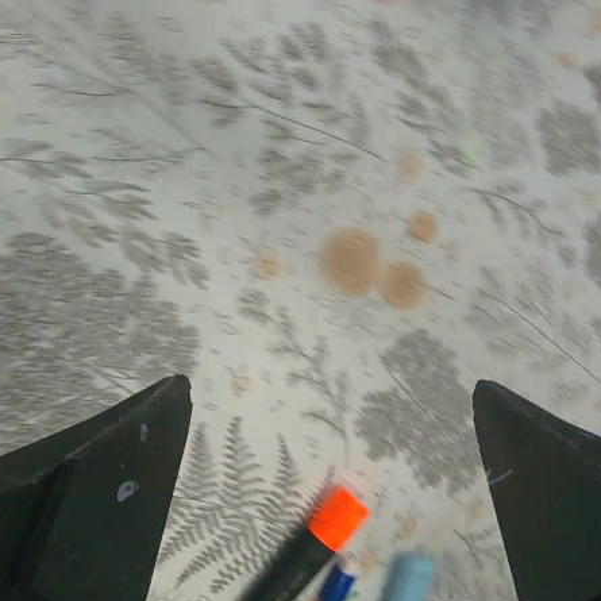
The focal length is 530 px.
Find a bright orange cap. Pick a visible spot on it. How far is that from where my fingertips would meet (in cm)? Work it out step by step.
Where the fingertips would meet: at (330, 393), depth ≈ 14.9 cm
Bright orange cap: at (341, 513), depth ≈ 31.9 cm
Ahead = object depth − fingertip depth = 31.9 − 14.9 = 17.0 cm
Right of the fingertips ≈ 0.5 cm
Down from the fingertips ≈ 9.3 cm
Straight-line distance = √(ahead² + right² + down²) = √(17.0² + 0.5² + 9.3²) = 19.4 cm
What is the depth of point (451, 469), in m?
0.373
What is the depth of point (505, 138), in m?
0.351
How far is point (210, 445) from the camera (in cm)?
29.0
